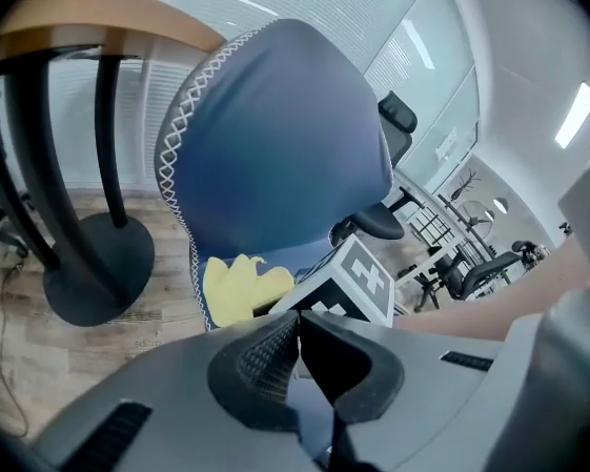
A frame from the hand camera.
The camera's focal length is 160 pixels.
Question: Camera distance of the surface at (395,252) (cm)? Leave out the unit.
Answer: 175.1

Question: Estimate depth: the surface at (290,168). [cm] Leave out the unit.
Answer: 21.5

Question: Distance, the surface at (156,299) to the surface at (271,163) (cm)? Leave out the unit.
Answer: 66.8

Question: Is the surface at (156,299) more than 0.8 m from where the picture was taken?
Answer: no

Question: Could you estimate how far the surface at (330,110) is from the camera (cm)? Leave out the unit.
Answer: 19.2

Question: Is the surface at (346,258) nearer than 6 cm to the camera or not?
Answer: no

